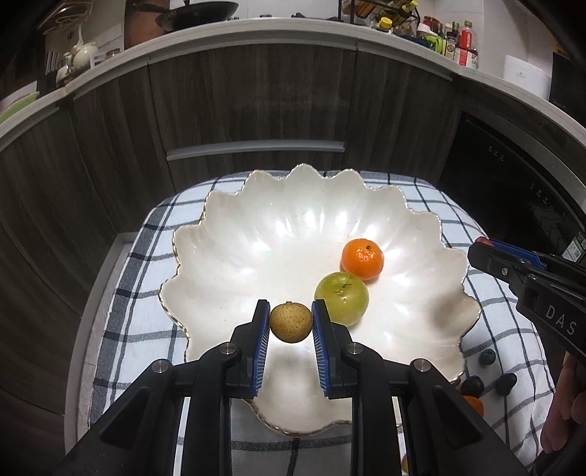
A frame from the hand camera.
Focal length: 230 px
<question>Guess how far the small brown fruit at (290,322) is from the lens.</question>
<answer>10.4 centimeters</answer>
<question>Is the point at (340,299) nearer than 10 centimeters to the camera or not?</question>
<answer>no</answer>
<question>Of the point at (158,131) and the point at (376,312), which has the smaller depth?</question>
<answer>the point at (376,312)</answer>
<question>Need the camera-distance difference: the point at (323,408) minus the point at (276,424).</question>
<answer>2.9 centimeters</answer>
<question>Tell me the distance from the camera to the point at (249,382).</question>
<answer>6.3 centimeters</answer>
